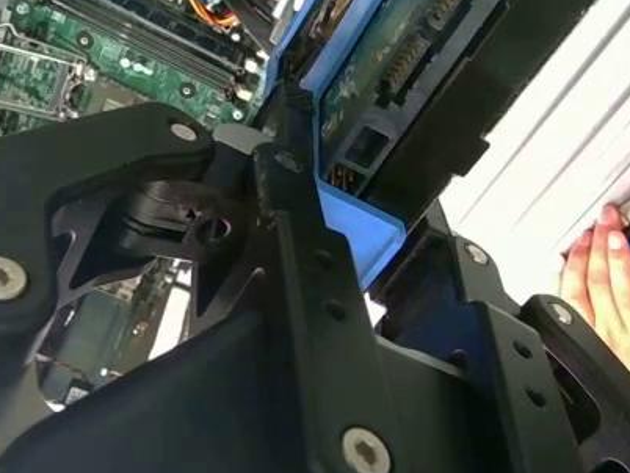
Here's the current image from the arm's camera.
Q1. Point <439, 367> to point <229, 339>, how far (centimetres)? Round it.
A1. It's about 3 cm.

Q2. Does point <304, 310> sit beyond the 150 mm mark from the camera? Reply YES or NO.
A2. NO

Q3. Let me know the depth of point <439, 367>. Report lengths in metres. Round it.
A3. Point <439, 367> sits about 0.10 m away.

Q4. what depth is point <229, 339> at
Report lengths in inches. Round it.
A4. Roughly 3 in.

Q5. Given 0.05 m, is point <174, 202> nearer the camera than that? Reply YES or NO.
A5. NO

